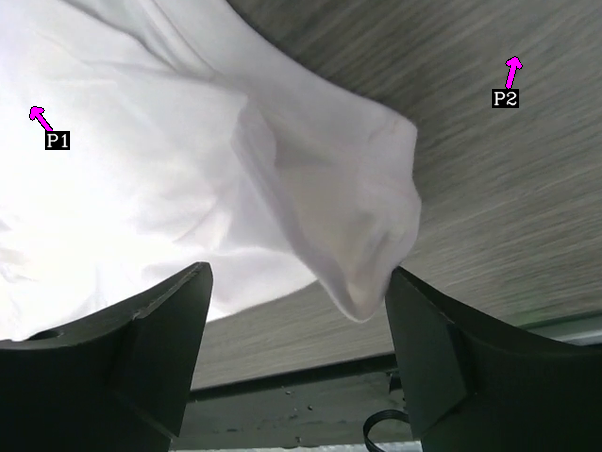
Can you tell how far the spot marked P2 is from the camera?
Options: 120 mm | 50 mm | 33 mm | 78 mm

120 mm

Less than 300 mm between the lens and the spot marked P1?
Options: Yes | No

Yes

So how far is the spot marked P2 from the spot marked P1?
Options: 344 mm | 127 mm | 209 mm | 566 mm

209 mm

